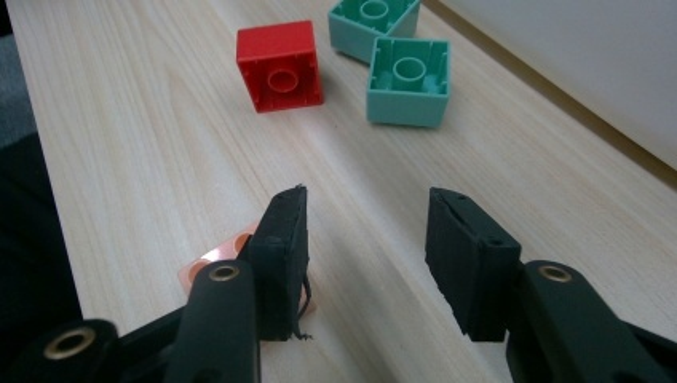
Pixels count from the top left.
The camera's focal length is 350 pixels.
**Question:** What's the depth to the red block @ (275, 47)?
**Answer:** 5.4 inches

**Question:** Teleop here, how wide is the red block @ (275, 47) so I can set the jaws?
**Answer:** 1.2 inches

